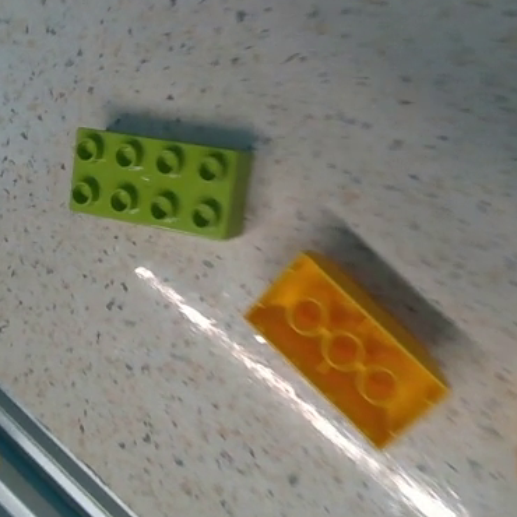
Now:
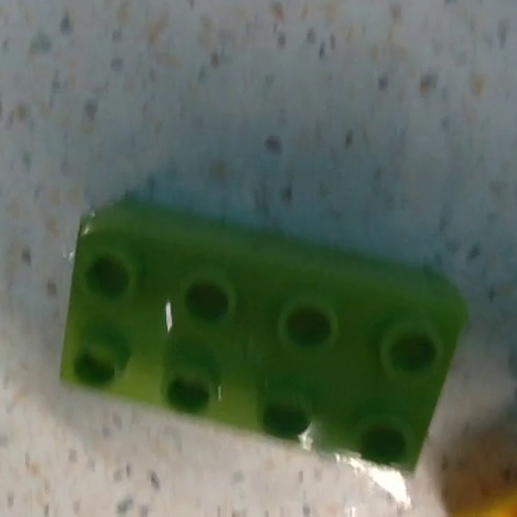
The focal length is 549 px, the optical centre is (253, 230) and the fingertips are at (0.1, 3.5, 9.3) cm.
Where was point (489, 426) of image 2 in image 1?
[288, 239]
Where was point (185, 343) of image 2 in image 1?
[119, 180]
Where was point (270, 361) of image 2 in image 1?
[155, 184]
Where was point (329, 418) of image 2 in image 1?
[181, 209]
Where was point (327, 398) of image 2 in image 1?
[180, 199]
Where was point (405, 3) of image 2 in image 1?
[221, 26]
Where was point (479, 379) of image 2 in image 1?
[279, 211]
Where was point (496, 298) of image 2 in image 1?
[280, 163]
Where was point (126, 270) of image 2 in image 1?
[93, 147]
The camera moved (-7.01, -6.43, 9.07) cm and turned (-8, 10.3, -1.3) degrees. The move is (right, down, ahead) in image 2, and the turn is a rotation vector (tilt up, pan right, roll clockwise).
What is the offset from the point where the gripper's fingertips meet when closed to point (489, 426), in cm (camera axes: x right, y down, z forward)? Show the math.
Same point in image 1: (288, 239)
Lens distortion: small
Corrected for the turn = (288, 239) rotated by (8, -10.3, 1.3) degrees = (189, 161)
Disparity in x = 189 - 489 = -300 px
Pixels from centre = 189 - 253 = -64 px
Depth = (focal length * move right - pixels from centre * move ahead) / disparity = (549 * (-7.01) - (-64) * 9.07) / (-300) = (-3848.49 - (-580.48)) / (-300) = -3268.01 / (-300) = 10.9 cm
Right of the camera = (x - centre x) * depth / focal length = (489 - 253) * 10.9 / 549 = 4.7 cm
Down from the camera = (y - centre y) * depth / focal length = (426 - 230) * 10.9 / 549 = 3.9 cm
From the fingertips = (right, down, depth) - fingertips = (4.7, 3.9, 10.9) - (0.1, 3.5, 9.3) = (4.6, 0.4, 1.6) cm
Would closing now pinch that exact spot? maybe
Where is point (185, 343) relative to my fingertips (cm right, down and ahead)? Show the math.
Same point in image 1: (119, 180)
Lens distortion: small
Corrected for the turn = (119, 180) rotated by (8, -10.3, 1.3) degrees = (6, 91)
Disparity in y = 91 - 343 = -252 px
Pixels from centre = 91 - 230 = -139 px
Depth = (focal length * move down - pixels from centre * move ahead) / disparity = (549 * (-6.43) - (-139) * 9.07) / (-252) = (-3530.07 - (-1260.73)) / (-252) = -2269.34 / (-252) = 9.0 cm
Right of the camera = (x - centre x) * depth / focal length = (185 - 253) * 9.0 / 549 = -1.1 cm
Down from the camera = (y - centre y) * depth / focal length = (343 - 230) * 9.0 / 549 = 1.9 cm
From the fingertips = (right, down, depth) - fingertips = (-1.1, 1.9, 9.0) - (0.1, 3.5, 9.3) = (-1.2, -1.6, -0.3) cm
Would closing now pinch that exact spot? maybe
